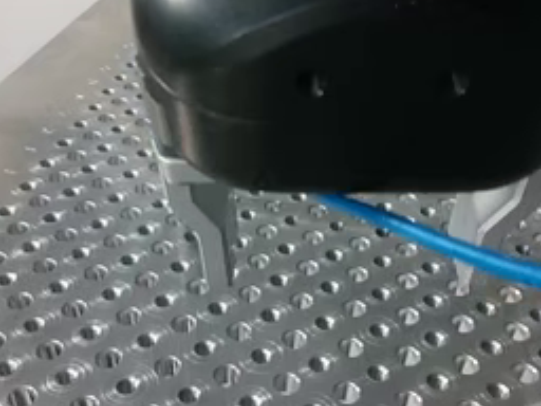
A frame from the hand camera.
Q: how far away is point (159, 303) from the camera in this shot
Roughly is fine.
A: 9 inches
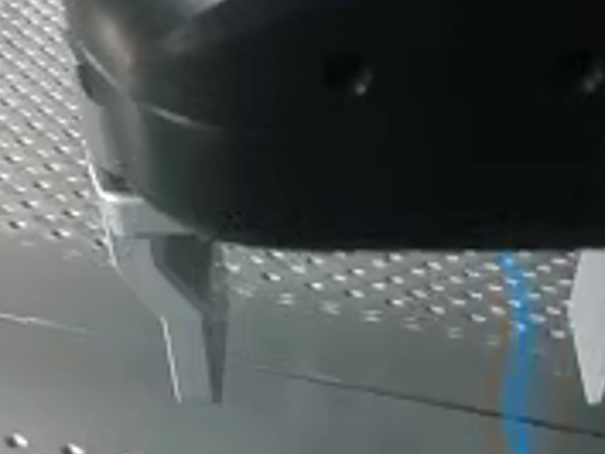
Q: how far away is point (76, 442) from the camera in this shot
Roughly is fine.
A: 15 inches
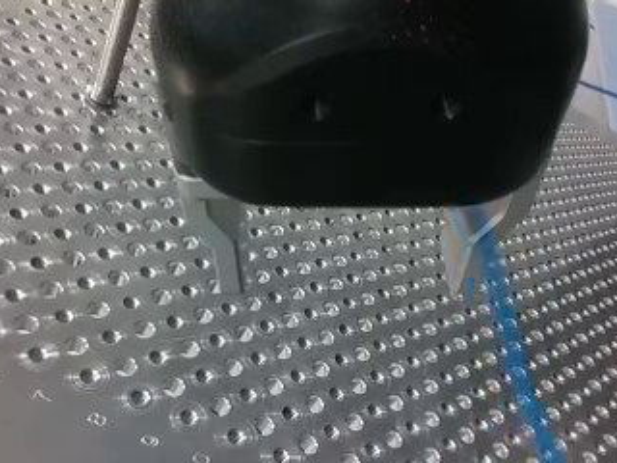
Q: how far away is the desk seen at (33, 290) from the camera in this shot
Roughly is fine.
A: 9 inches
